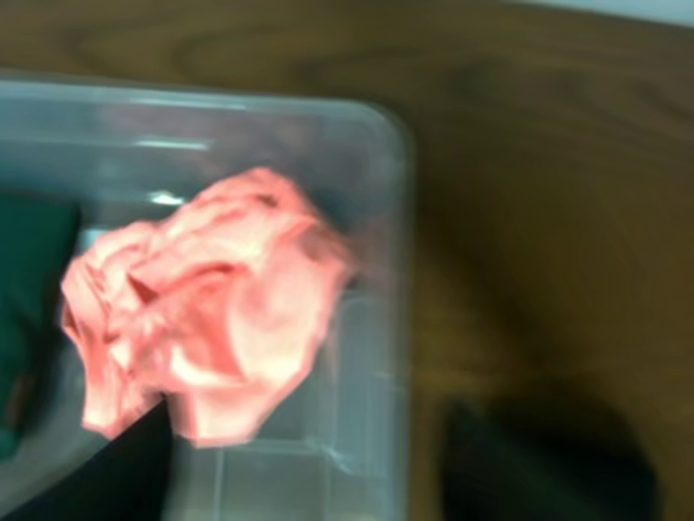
how far forward must the claw go to be level with the pink cloth @ x=214, y=319 14.8 cm
does the gripper need to shift right to line up with the pink cloth @ x=214, y=319
Answer yes or no. no
